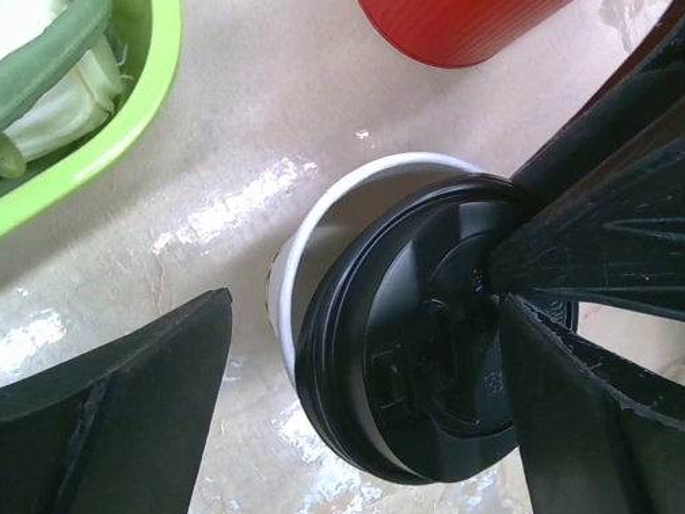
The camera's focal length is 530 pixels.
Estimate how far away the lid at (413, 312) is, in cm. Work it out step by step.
Real span ≈ 8.0 cm
Opposite edges: (398, 481), (425, 189)
Span in pixels = sqrt((425 - 398)^2 + (481 - 189)^2) = 293 px
Depth = focal length * real span / span in pixels = 530 * 8.0 / 293 = 14.5 cm
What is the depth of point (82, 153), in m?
0.148
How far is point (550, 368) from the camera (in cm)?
10.3
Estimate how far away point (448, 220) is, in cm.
13.9
